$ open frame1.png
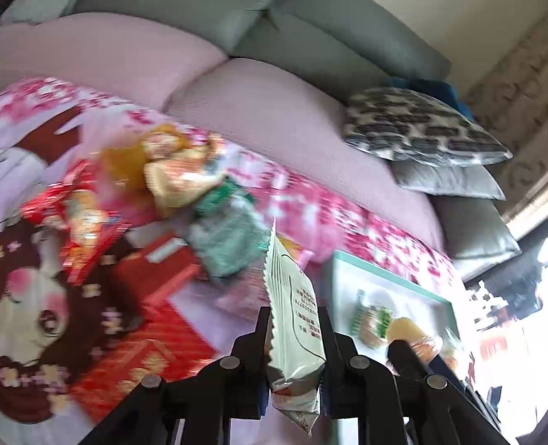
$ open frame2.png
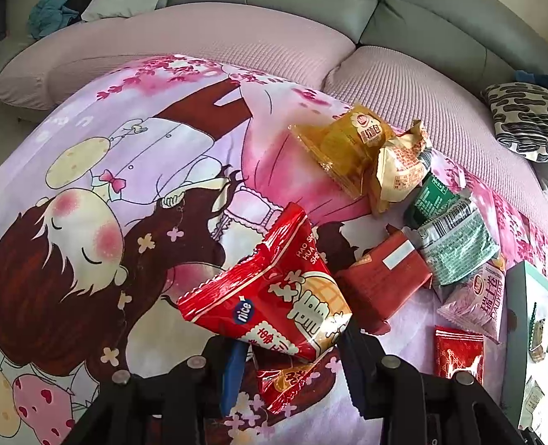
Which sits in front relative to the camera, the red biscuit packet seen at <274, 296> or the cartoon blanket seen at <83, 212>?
the red biscuit packet
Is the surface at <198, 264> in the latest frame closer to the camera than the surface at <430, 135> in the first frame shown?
yep
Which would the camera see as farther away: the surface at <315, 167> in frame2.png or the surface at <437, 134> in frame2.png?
the surface at <437, 134> in frame2.png
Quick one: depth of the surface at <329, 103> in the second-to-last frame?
0.700 metres
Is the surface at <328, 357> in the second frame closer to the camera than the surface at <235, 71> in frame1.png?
yep
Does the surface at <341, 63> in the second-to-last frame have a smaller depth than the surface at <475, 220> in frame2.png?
nope
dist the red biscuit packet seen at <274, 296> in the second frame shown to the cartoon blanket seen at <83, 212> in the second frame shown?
0.160 metres
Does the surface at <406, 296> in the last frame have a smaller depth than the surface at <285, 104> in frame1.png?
yep
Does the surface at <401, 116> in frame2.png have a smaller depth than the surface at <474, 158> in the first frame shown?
yep
